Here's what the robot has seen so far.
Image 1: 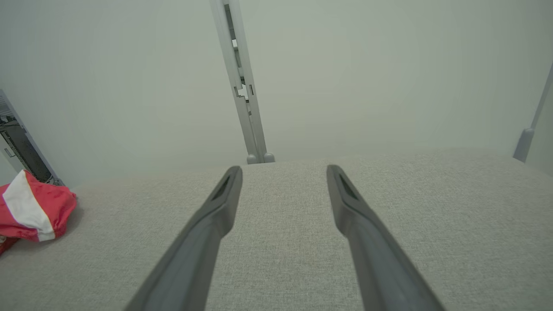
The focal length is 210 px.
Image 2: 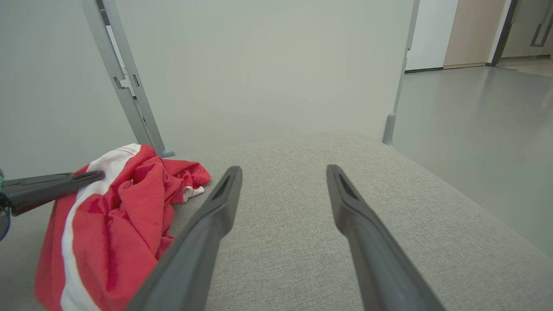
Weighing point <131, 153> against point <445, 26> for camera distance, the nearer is point <131, 153>.
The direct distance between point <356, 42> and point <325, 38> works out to 4.8 inches.
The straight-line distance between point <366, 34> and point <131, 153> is 32.1 inches.
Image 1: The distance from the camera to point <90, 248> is 12.2 inches.
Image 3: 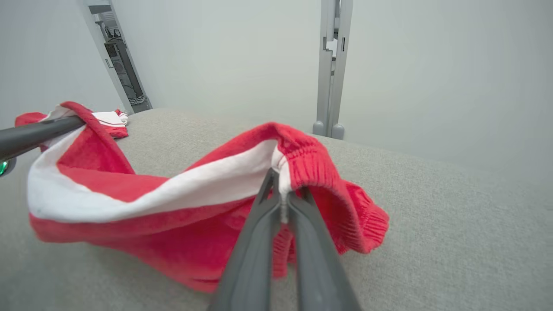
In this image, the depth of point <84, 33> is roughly 28.7 inches.
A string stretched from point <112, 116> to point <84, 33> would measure 20.9 inches.
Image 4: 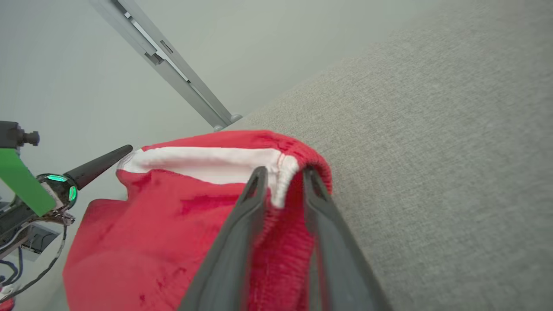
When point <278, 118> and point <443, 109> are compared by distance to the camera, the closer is point <443, 109>.
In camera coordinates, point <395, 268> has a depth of 3.8 inches.
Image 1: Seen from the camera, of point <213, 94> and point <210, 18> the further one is point <213, 94>.
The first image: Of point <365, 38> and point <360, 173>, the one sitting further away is point <365, 38>.
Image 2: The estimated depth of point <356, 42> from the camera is 29.6 inches.
